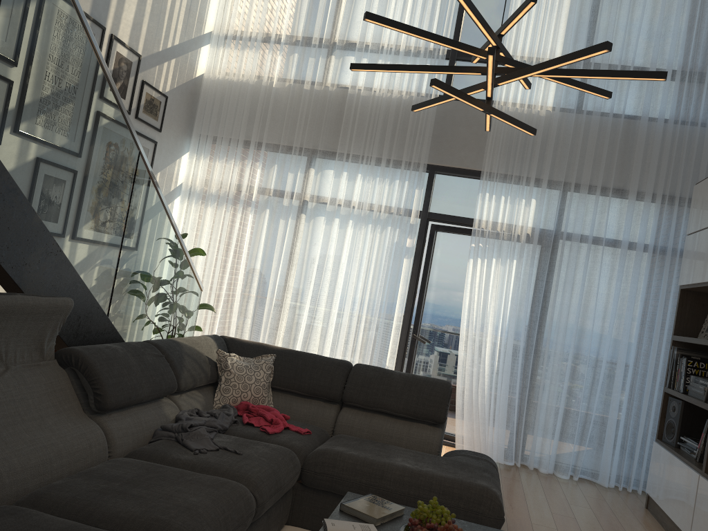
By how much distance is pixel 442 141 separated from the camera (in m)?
5.62

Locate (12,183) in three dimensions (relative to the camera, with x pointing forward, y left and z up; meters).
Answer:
(2.39, 1.34, 0.32)

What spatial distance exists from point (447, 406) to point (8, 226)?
8.30 ft

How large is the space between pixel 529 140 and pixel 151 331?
3489 millimetres

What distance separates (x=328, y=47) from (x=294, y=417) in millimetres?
3585

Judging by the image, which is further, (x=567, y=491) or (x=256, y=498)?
(x=567, y=491)

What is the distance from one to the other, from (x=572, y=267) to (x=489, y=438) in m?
1.57

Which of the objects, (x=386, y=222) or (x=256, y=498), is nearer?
(x=256, y=498)

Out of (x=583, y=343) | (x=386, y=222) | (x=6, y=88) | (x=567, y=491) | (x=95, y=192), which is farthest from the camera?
(x=386, y=222)

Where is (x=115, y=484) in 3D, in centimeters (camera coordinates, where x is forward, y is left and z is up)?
(217, 84, -77)

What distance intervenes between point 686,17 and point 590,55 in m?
4.07

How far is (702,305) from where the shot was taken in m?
4.62

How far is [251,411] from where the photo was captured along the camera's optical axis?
3476 millimetres

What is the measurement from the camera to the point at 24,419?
7.45 ft

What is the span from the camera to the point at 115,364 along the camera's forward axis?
2.79m

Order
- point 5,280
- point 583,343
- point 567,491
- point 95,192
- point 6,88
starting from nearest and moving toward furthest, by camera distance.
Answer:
point 6,88
point 5,280
point 95,192
point 567,491
point 583,343

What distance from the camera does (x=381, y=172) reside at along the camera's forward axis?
18.1 feet

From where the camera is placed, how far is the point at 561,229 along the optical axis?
17.0 feet

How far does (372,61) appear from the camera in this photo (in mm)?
5620

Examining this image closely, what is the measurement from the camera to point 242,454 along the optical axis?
274 cm

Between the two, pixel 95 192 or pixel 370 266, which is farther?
pixel 370 266

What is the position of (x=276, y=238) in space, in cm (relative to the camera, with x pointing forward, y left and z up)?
(580, 74, 26)

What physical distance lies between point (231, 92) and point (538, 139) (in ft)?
9.43
